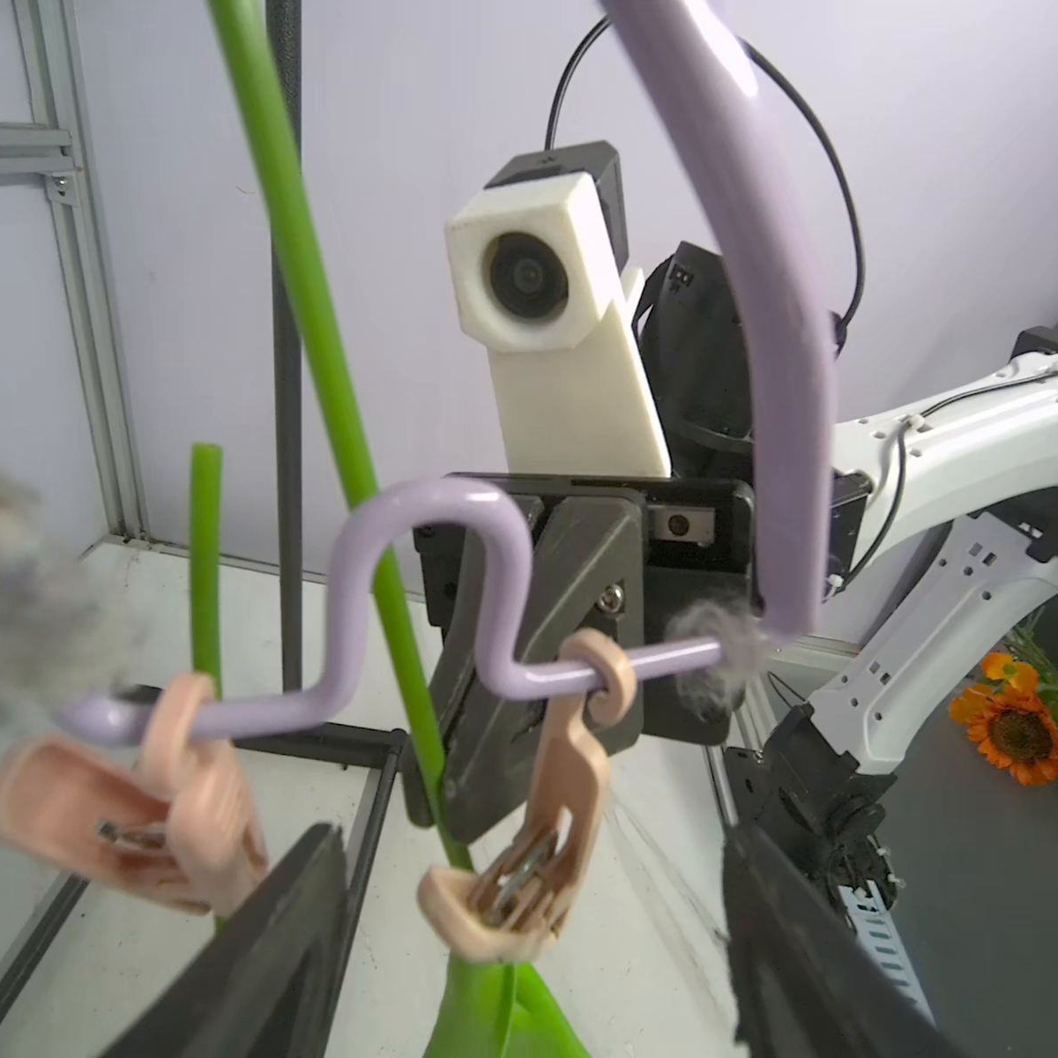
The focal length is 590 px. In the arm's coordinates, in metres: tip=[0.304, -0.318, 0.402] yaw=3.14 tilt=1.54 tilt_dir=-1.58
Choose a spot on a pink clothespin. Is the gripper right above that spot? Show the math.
Pink clothespin: at (496, 916)
Going straight down, the gripper lands at: (530, 893)
Error right in the image ≈ -0.005 m
Error up in the image ≈ 0.000 m
Image right, in the arm's axes = (cos(yaw), sin(yaw)) = (cos(3.14), sin(3.14)) = (-1.000, 0.002)
Image up, in the arm's axes = (-sin(yaw), cos(yaw)) = (-0.002, -1.000)
Move = error right × image right + error up × image up = -0.005 × (-1.000, 0.002) + 0.000 × (-0.002, -1.000) = (0.005, 0.000) m
New position = tip + move = (0.304, -0.318) + (0.005, 0.000) = (0.309, -0.318) m
Distance to move = √(0.005² + 0.000²) = 0.005 m
Lined up (within 0.02 m)? 0.005 < 0.02, so yes
